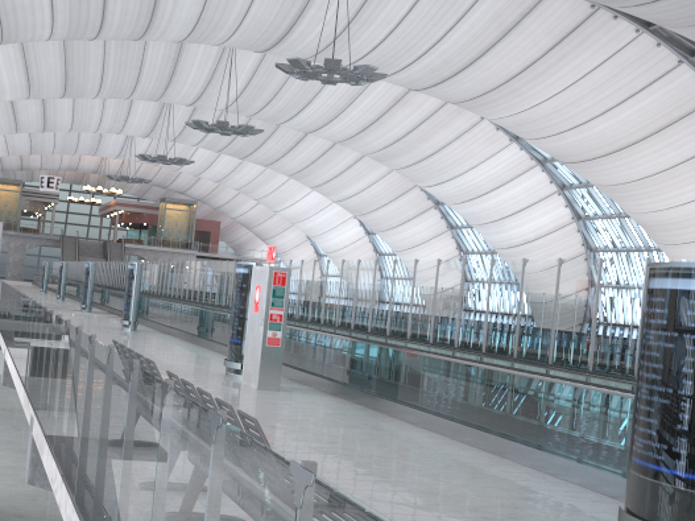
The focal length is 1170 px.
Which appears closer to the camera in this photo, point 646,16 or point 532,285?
point 532,285

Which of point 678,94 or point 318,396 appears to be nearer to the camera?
point 318,396

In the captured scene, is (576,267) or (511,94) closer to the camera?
(576,267)

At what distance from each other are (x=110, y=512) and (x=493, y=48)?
4416 cm

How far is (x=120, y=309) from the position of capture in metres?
42.7

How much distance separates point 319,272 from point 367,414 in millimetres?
9597

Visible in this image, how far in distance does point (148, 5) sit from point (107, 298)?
11.7 m

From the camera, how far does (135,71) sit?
206 ft

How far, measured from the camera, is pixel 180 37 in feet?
163

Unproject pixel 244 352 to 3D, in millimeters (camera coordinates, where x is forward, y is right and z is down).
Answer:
(18014, -1595, 1429)

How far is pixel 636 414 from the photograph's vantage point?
25.3ft

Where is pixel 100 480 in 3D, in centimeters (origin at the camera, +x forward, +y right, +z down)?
(609, -130, 116)

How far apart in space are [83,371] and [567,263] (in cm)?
825

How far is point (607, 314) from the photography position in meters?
13.4

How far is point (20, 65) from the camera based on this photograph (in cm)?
6026

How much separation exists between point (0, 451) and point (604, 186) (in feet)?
102

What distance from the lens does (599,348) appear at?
13520mm

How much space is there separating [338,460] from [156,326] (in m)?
24.0

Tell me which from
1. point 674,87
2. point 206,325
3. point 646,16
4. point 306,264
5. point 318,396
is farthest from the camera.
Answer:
point 674,87

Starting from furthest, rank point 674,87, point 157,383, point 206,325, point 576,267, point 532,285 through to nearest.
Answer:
point 674,87 → point 206,325 → point 532,285 → point 576,267 → point 157,383

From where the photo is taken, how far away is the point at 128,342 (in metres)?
26.0

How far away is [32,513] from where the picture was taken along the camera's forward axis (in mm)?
30252

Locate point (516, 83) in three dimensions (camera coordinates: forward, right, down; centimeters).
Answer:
(5026, 715, -750)
